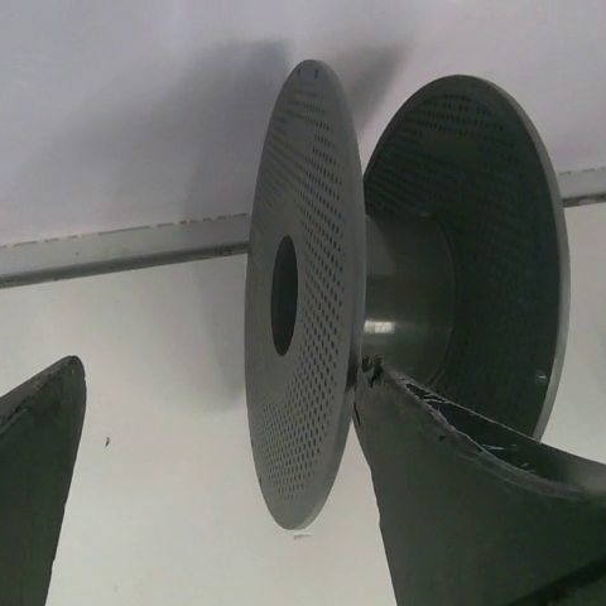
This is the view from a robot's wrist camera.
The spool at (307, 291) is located 5.3 cm from the end effector's fingertips.
